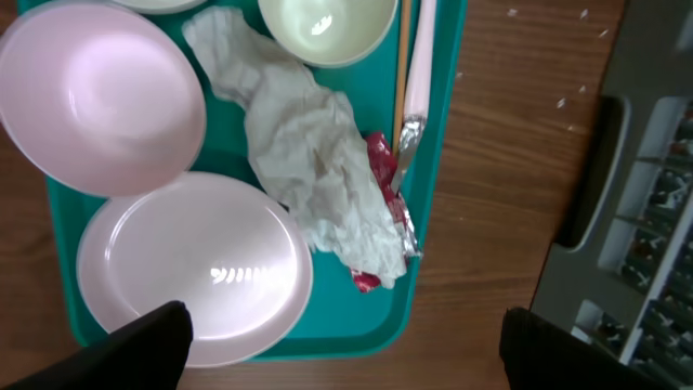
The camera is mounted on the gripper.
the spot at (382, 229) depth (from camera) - 0.26m.
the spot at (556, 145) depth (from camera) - 0.34m.
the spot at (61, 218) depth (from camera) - 0.27m.
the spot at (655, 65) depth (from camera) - 0.28m.
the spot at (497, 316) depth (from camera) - 0.40m.
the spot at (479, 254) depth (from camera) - 0.37m.
